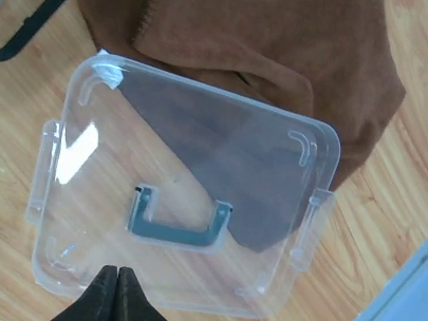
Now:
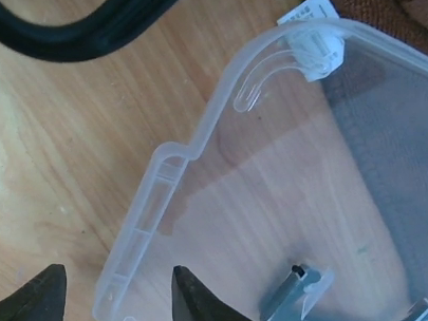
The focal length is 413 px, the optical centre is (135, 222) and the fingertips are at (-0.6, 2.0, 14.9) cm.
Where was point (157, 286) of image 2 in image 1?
[63, 213]
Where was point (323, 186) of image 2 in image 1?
[140, 144]
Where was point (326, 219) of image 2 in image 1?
[147, 162]
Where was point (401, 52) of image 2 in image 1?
[148, 69]
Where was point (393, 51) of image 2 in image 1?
[145, 69]
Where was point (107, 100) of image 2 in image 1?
[18, 110]
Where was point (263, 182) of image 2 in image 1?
[106, 144]
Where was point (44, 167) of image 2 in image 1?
out of view
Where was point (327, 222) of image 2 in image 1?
[148, 163]
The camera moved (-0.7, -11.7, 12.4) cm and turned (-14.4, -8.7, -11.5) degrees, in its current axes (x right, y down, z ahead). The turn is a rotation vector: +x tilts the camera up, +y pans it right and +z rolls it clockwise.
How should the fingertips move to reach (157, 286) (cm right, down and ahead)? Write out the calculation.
In image 1: (63, 213)
Lens distortion: small
With the camera's turn undone = (63, 213) rotated by (14.4, 8.7, 11.5) degrees = (139, 99)
Disparity in y = 99 - 286 = -187 px
Pixels from centre = 99 - 222 = -123 px
Depth = (focal length × move down - pixels from centre × move ahead) / disparity = (413 × (-11.7) - (-123) × 12.4) / (-187) = (-4832.1 - (-1525.2)) / (-187) = -3306.9 / (-187) = 17.7 cm
Right of the camera = (x - centre x) × depth / focal length = (157 - 135) × 17.7 / 413 = 0.9 cm
Down from the camera = (y - centre y) × depth / focal length = (286 - 222) × 17.7 / 413 = 2.7 cm
Offset = (right, down, depth) - fingertips = (0.9, 2.7, 17.7) - (-0.6, 2.0, 14.9) = (1.5, 0.7, 2.8) cm
Would closing now pinch that exact spot? no
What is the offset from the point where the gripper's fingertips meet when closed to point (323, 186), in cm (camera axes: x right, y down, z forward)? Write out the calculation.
In image 1: (140, 144)
Lens distortion: small
With the camera's turn undone = (140, 144) rotated by (14.4, 8.7, 11.5) degrees = (235, 36)
Disparity in y = 36 - 186 = -150 px
Pixels from centre = 36 - 222 = -186 px
Depth = (focal length × move down - pixels from centre × move ahead) / disparity = (413 × (-11.7) - (-186) × 12.4) / (-150) = (-4832.1 - (-2306.4)) / (-150) = -2525.7 / (-150) = 16.8 cm
Right of the camera = (x - centre x) × depth / focal length = (323 - 135) × 16.8 / 413 = 7.6 cm
Down from the camera = (y - centre y) × depth / focal length = (186 - 222) × 16.8 / 413 = -1.5 cm
Offset = (right, down, depth) - fingertips = (7.6, -1.5, 16.8) - (-0.6, 2.0, 14.9) = (8.2, -3.5, 1.9) cm
Would closing now pinch that exact spot? no
